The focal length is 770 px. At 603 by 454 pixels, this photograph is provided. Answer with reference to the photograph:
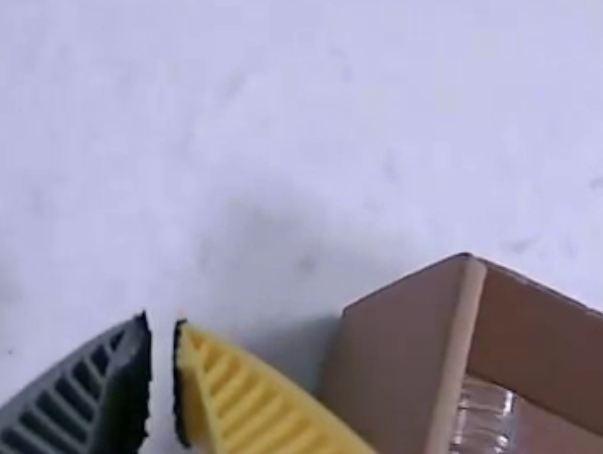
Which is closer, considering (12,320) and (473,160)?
(12,320)

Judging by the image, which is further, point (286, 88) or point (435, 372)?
point (286, 88)

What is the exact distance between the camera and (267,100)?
0.223 meters

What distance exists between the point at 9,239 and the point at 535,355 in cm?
12.8

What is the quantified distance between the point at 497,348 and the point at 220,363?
0.095 meters

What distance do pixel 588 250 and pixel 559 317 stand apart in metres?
0.088

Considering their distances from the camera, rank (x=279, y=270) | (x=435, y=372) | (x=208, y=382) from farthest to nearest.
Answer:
(x=279, y=270)
(x=435, y=372)
(x=208, y=382)

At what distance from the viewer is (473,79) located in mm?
263

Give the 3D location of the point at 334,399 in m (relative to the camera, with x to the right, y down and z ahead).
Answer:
(0.008, 0.042, 0.192)

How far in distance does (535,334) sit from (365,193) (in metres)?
0.065

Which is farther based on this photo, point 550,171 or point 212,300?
point 550,171

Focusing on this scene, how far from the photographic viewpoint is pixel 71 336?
0.175 metres

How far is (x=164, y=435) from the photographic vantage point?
0.592 feet

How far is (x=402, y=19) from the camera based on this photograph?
0.259 metres

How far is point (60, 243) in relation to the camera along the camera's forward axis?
0.181 metres

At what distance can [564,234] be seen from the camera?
0.828ft

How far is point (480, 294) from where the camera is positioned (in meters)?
0.175

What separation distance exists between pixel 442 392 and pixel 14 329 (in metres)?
0.093

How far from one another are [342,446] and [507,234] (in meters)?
0.152

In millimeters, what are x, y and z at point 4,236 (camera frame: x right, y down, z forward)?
(-69, 2, 175)

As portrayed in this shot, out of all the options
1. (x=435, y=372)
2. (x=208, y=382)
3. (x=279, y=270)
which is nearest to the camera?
(x=208, y=382)

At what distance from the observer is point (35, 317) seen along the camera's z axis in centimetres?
17.2

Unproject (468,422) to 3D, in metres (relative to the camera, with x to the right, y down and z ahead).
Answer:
(0.043, 0.051, 0.208)
